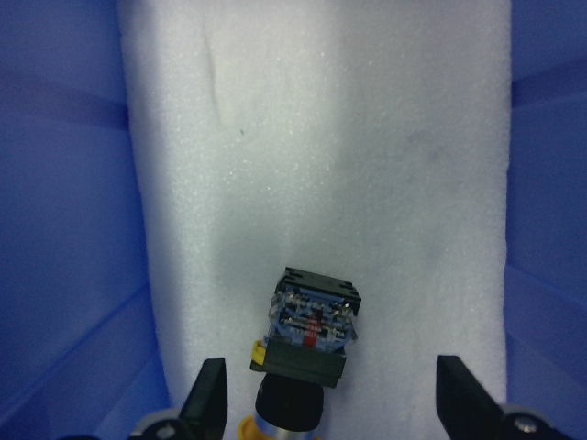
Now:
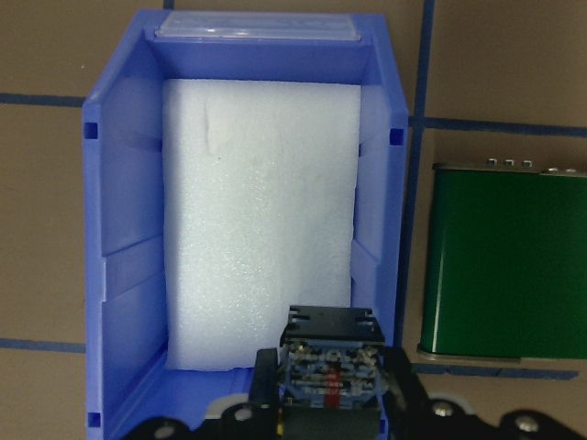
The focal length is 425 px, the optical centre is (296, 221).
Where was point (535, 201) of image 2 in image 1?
out of view
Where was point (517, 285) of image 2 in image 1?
out of view
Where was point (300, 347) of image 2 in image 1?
moved
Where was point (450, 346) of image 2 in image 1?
out of view
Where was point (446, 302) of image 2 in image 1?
out of view
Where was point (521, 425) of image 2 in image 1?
on the gripper
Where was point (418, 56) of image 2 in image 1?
out of view
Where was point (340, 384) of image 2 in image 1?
moved
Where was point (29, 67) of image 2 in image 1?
out of view
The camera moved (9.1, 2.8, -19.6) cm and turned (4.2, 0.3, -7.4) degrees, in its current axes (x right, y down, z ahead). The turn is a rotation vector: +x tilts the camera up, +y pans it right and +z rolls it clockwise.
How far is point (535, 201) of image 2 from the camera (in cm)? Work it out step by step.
Same point in image 1: out of view, so can't triangulate
Depth ~ 35.4 cm
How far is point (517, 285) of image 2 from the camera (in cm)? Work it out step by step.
Same point in image 1: out of view, so can't triangulate
Depth ~ 35.7 cm
